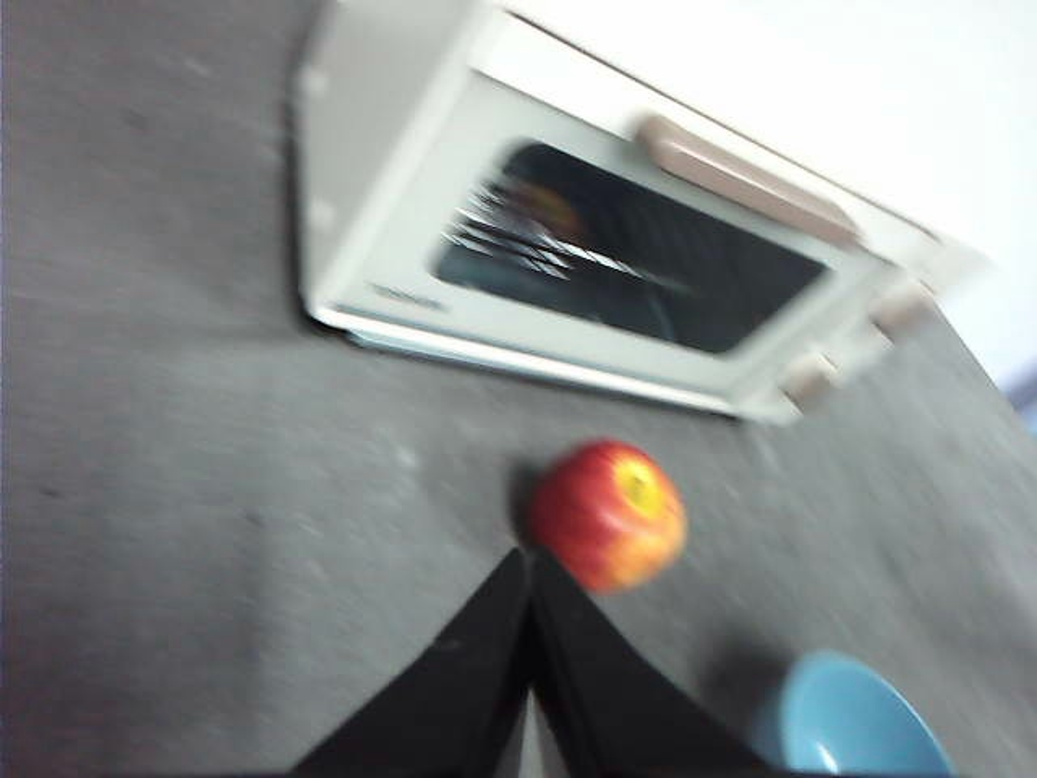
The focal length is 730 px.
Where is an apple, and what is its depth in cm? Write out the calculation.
Pixel: (606, 509)
Edge pixels: (556, 463), (662, 569)
Size in pixels = sqrt((662 - 556)**2 + (569 - 463)**2) = 150 px
Actual size ~ 7.4 cm
Distance from the camera = focal length * actual size / size in pixels = 730 * 7.4 / 150 = 36.0 cm
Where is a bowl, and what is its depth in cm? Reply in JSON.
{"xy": [833, 720], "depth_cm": 39.6}
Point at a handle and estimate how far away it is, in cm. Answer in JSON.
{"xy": [678, 153], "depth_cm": 29.3}
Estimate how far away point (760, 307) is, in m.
0.439
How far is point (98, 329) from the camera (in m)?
0.328
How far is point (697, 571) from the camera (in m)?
0.450
